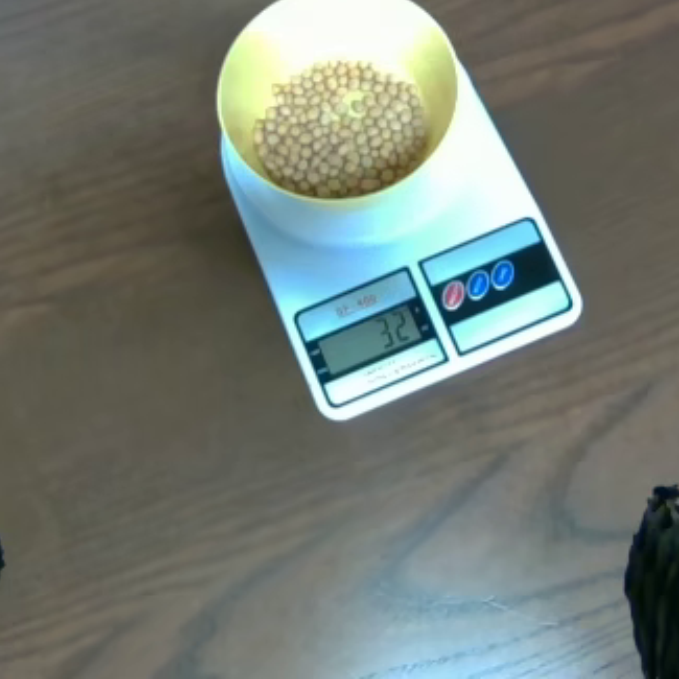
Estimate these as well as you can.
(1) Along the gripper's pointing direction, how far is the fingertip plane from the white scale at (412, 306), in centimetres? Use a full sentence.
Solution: Depth-wise, along the approach, the white scale lies in front of the fingers by 25.5 cm.
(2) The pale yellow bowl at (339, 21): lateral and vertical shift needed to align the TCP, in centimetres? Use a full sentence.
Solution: In its own frame, the gripper should go toward the pale yellow bowl by 1.1 cm to the right and 4.8 cm up.
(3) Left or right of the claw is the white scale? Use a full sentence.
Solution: For alignment with the white scale, the direction of travel is right.
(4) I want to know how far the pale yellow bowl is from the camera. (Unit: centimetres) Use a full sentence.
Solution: The pale yellow bowl appears at a camera distance of 35.6 cm.
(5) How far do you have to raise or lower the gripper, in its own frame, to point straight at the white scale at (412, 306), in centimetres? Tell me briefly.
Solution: It's 8.9 cm down in the gripper's frame.
